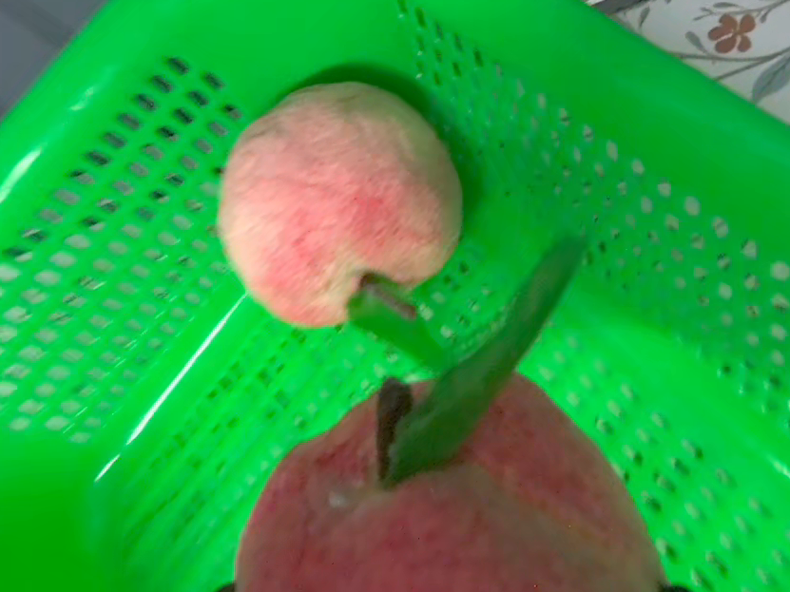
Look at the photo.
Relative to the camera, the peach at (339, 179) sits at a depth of 16.8 centimetres.
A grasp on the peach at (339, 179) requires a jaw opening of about 6.8 centimetres.
